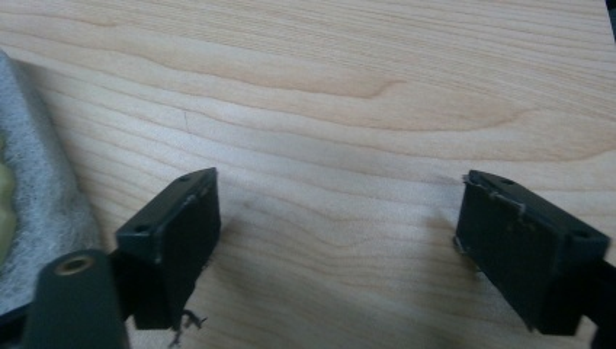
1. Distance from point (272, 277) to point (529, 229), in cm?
It's about 6.8 cm.
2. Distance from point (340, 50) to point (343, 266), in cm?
It's about 9.5 cm.
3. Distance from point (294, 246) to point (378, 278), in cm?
It's about 2.8 cm.
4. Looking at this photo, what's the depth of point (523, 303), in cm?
Close to 6.8 cm.
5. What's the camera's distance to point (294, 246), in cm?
Roughly 10.2 cm from the viewpoint.
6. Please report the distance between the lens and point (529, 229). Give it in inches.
Estimated at 2.6 in.
